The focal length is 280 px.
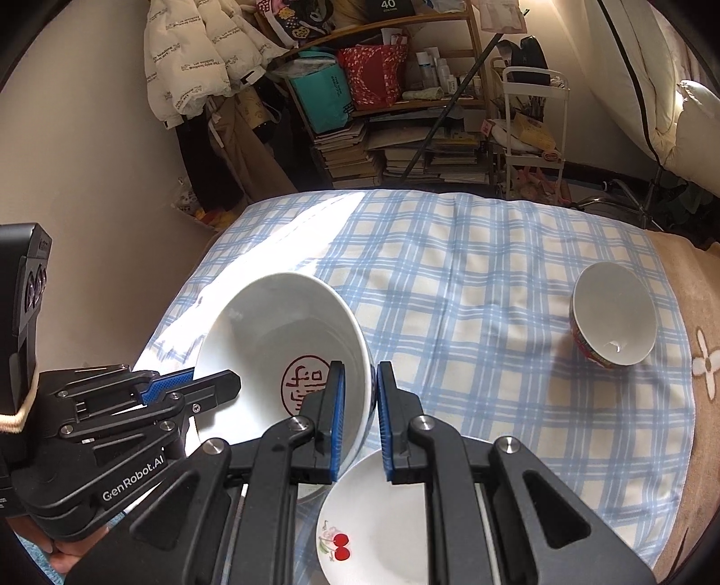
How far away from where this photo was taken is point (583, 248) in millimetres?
283

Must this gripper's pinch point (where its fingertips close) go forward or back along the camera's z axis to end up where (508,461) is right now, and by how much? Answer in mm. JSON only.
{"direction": "back", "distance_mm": 71}

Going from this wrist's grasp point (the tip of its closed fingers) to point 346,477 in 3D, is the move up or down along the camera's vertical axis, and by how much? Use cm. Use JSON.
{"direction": "down", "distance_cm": 11.6}

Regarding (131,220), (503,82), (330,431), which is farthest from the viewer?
(131,220)

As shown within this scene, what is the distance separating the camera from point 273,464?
0.201 ft

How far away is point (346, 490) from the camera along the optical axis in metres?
0.201

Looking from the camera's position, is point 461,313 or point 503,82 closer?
point 461,313

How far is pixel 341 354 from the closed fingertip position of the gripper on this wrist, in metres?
0.023

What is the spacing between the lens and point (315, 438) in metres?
0.077

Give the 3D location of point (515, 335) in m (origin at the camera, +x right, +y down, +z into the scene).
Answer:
(0.161, 0.037, 0.251)

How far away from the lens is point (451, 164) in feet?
3.133

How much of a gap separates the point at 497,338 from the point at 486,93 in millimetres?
863

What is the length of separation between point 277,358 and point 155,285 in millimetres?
1241

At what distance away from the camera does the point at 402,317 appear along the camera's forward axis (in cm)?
30.5

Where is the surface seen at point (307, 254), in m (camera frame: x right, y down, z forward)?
(-0.079, -0.069, 0.420)

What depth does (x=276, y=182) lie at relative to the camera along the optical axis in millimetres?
1058

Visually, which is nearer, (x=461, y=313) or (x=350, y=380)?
(x=350, y=380)

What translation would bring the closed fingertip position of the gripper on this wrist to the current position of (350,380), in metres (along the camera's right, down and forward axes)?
(-0.006, 0.007, 0.014)

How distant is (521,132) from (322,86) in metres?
0.652

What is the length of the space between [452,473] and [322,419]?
0.147 feet

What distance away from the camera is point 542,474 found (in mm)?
50

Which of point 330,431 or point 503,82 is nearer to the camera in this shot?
point 330,431

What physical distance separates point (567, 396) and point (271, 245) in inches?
18.84

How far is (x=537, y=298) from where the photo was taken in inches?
10.53

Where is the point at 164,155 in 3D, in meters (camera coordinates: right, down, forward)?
(-0.872, -0.643, 0.898)

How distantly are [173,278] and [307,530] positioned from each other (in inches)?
50.27

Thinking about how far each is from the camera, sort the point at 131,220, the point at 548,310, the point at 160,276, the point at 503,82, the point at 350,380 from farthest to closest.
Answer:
1. the point at 160,276
2. the point at 131,220
3. the point at 503,82
4. the point at 548,310
5. the point at 350,380
